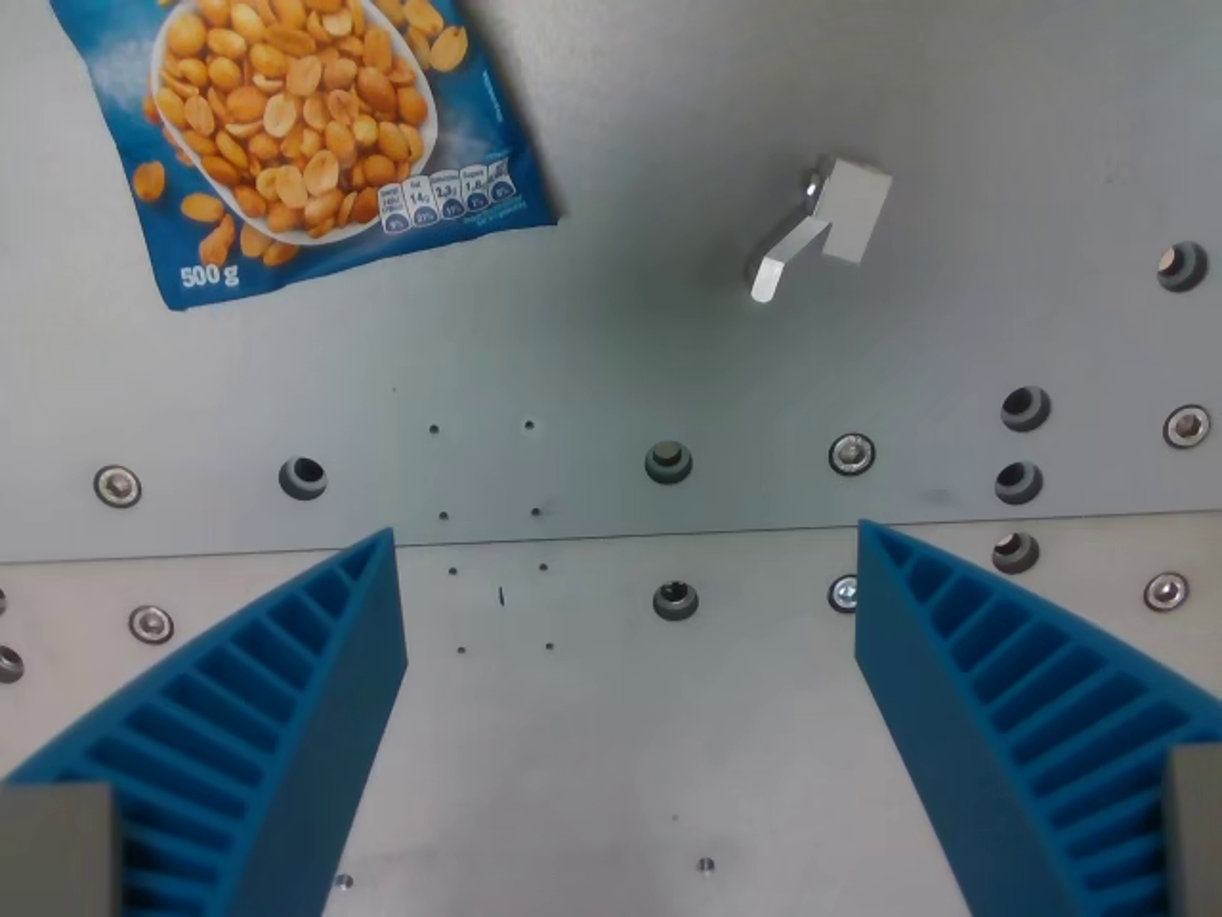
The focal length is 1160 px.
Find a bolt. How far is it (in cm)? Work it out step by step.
Pixel: (669, 457)
Endpoints: (644, 463), (692, 463)
Size in the image = 692 - 644 = 48 px
Actual size ≈ 1.9 cm
Distance = focal length · actual size / size in the image = 1160 · 1.9 / 48 = 45.9 cm
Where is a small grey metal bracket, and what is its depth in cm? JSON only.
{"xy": [823, 226], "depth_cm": 39.7}
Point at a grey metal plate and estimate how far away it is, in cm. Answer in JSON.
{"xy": [631, 344], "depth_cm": 43.3}
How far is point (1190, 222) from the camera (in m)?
0.42
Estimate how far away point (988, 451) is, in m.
0.46
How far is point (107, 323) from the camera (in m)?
0.43
